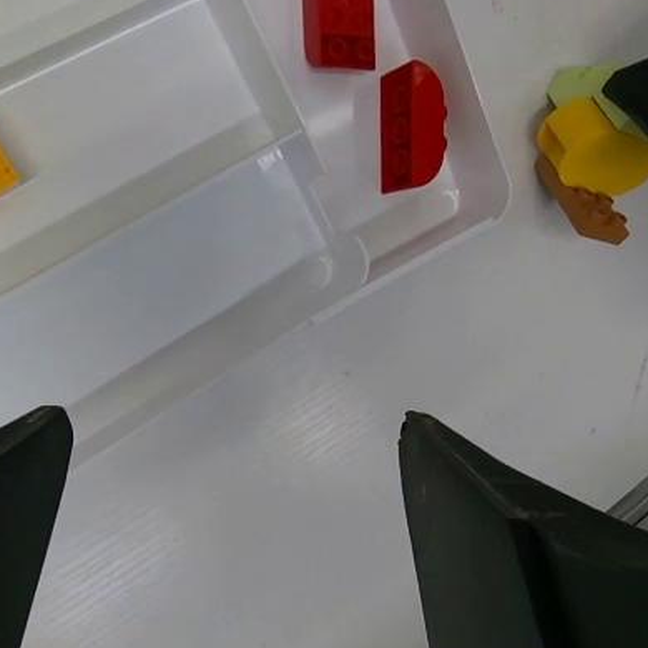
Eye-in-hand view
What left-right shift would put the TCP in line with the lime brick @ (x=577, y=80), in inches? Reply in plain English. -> Probably 7.6 in to the right.
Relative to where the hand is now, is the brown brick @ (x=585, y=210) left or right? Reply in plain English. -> For the brown brick @ (x=585, y=210), it's right.
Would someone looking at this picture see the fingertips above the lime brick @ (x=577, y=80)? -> No.
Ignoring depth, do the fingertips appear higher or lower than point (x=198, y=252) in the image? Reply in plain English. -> The fingertips are lower in the image.
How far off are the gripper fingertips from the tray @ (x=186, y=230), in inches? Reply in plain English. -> About 7.7 in straight-line.
